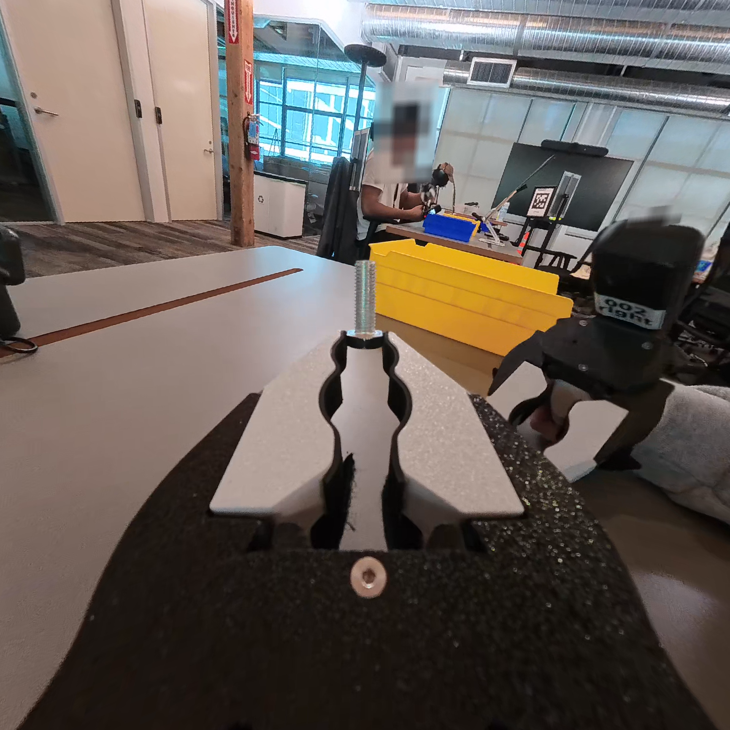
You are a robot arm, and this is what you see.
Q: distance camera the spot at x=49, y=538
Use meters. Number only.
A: 0.15
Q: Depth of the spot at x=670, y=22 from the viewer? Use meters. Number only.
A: 3.16
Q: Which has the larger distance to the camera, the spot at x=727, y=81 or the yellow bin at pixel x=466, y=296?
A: spot at x=727, y=81
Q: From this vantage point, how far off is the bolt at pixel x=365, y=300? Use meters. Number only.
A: 0.13
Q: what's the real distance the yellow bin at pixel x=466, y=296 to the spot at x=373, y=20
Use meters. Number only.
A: 5.92
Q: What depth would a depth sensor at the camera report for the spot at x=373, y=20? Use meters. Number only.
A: 4.17
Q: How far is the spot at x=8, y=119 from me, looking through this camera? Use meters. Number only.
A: 2.56
